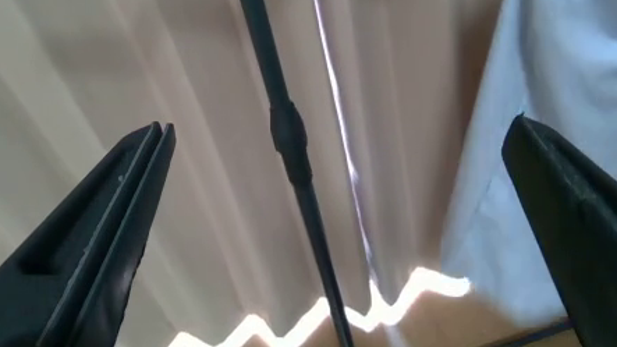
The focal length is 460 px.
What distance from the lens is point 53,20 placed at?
54.9cm

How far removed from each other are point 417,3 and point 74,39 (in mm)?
471

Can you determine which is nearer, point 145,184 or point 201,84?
point 145,184

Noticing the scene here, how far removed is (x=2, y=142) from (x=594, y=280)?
744 millimetres

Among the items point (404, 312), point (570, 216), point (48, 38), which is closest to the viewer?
point (570, 216)

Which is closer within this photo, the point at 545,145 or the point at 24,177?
the point at 545,145

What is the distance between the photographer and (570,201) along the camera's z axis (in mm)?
121

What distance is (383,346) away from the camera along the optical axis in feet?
3.448

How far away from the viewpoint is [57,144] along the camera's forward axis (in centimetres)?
66.8

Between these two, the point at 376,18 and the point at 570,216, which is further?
the point at 376,18

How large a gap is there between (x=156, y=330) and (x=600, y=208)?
3.519 ft

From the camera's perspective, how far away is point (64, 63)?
588 millimetres

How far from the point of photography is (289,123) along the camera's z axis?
482 mm

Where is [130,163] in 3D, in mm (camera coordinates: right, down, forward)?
(-51, -3, 127)

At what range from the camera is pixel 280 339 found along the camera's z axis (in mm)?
1103

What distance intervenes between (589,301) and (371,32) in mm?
583

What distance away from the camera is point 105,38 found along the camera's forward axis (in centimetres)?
57.8

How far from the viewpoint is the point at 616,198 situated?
4.68 inches

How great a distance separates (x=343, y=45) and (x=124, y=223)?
0.582m

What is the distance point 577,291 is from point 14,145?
28.90 inches

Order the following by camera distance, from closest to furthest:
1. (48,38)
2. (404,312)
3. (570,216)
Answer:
(570,216) → (48,38) → (404,312)

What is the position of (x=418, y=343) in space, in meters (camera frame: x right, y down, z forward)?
(0.247, 0.383, 1.038)

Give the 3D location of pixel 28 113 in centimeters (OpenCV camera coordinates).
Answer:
(-39.5, -8.5, 62.6)
